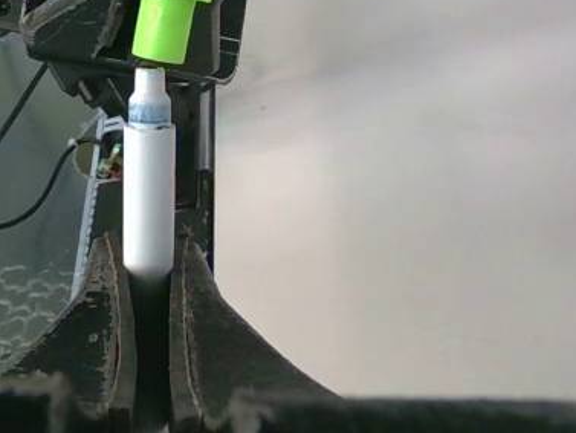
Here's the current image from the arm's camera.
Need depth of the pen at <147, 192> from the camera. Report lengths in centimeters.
~10.9 cm.

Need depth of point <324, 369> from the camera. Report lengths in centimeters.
~50.4 cm.

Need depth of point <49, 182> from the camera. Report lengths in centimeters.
~66.0 cm.

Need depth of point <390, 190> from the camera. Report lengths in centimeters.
~57.5 cm.

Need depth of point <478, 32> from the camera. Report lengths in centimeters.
~64.9 cm.

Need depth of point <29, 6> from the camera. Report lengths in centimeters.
~15.9 cm.

